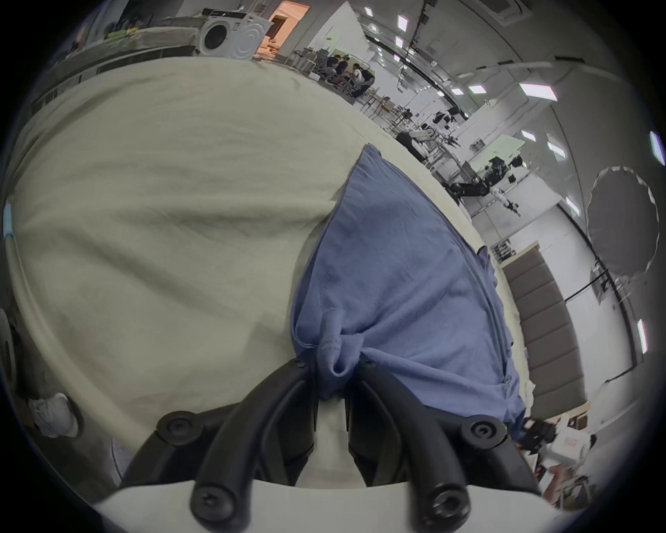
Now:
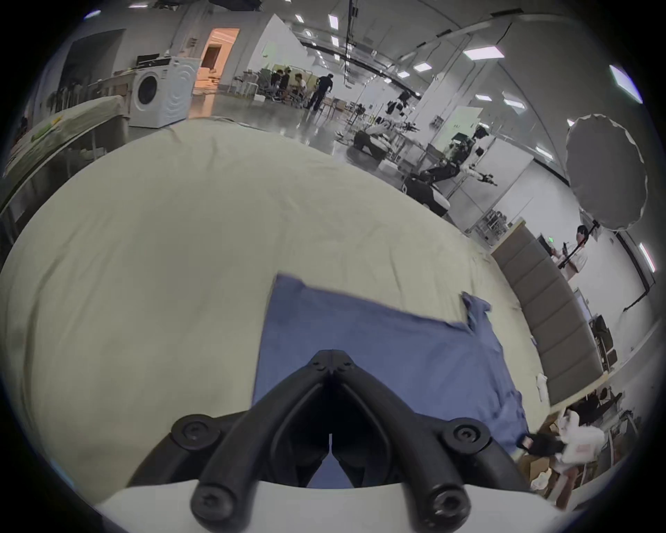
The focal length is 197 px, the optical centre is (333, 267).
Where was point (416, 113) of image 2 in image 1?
[459, 131]
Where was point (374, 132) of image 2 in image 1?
[416, 136]
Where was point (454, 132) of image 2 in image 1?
[493, 156]
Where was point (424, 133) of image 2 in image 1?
[463, 151]
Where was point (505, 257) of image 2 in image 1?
[514, 273]
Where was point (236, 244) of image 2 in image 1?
[323, 125]
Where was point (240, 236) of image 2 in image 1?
[326, 124]
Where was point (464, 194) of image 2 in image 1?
[487, 217]
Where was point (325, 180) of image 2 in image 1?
[381, 137]
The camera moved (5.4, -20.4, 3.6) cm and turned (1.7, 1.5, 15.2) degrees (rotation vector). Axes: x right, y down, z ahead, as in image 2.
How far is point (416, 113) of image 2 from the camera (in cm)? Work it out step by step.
Same point in image 1: (459, 131)
Lens distortion: too large to triangulate
Estimated depth ≈ 424.6 cm
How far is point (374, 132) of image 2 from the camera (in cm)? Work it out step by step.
Same point in image 1: (416, 136)
Lens distortion: too large to triangulate
Estimated depth ≈ 323.0 cm
